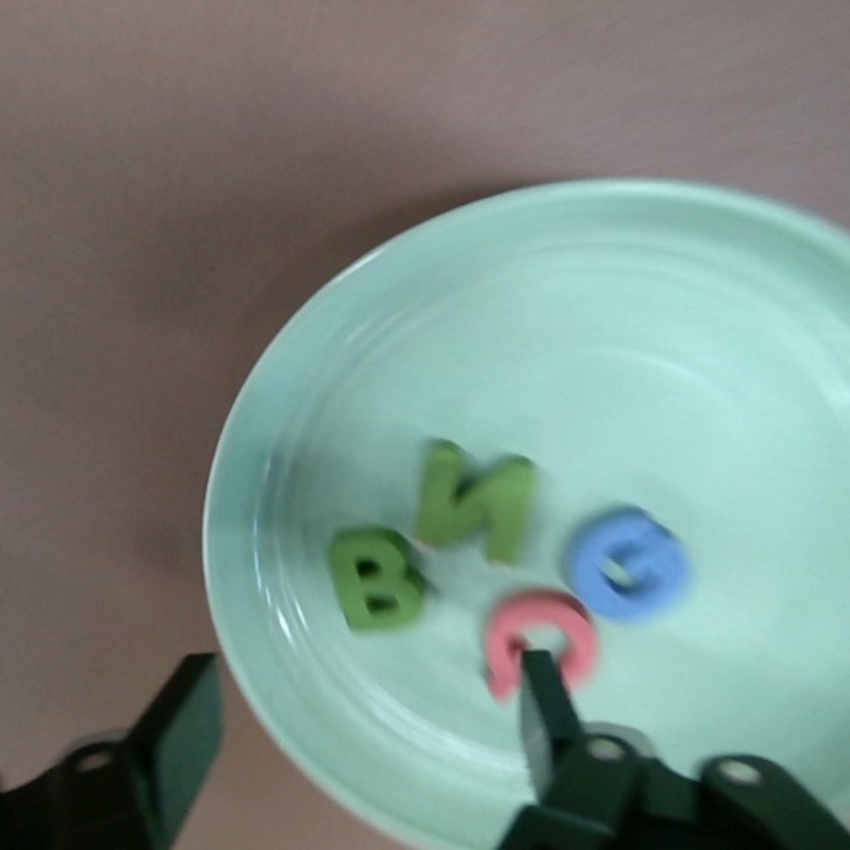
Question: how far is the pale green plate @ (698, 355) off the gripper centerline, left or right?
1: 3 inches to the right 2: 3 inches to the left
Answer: 1: 3 inches to the right

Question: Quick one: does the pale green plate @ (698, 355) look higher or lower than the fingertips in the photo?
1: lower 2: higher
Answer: 2: higher

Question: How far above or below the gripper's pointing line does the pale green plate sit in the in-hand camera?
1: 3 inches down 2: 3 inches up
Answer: 2: 3 inches up

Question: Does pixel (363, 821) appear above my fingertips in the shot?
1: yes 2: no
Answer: 2: no

